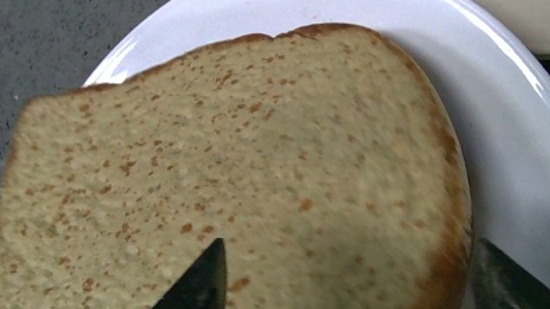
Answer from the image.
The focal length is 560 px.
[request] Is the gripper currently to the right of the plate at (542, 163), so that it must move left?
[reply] No.
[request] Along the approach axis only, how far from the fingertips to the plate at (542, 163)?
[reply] About 1.5in.
